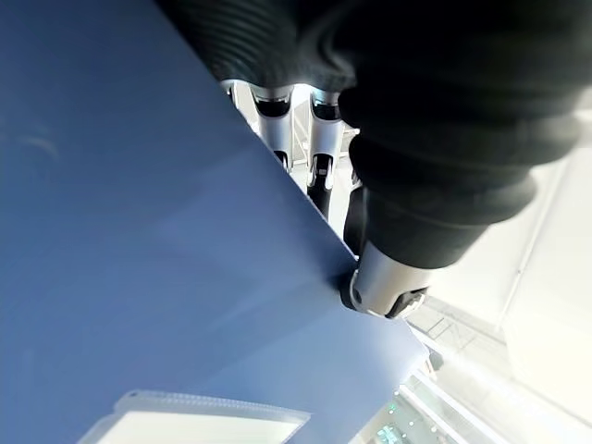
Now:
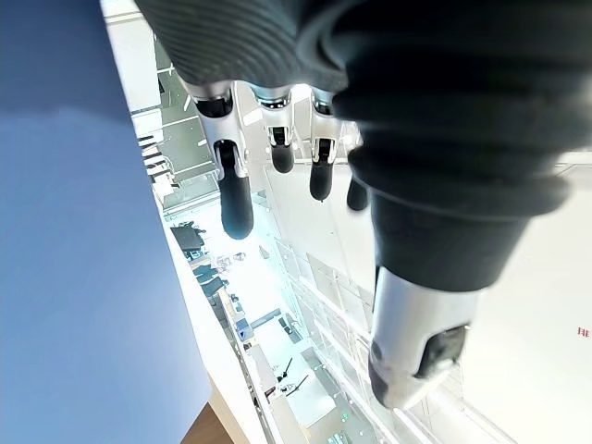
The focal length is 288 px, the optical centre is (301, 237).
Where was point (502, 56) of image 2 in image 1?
on the gripper
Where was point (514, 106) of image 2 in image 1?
on the gripper
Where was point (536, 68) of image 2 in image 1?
on the gripper
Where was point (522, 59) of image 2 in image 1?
on the gripper
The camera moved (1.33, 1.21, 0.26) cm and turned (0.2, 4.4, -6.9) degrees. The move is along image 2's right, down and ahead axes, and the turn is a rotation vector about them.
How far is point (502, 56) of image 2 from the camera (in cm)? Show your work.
Same point in image 1: it moves with the camera, so can't triangulate
Depth ≈ 4.3 cm
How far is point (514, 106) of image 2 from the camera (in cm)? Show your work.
Same point in image 1: it moves with the camera, so can't triangulate
Depth ≈ 4.4 cm
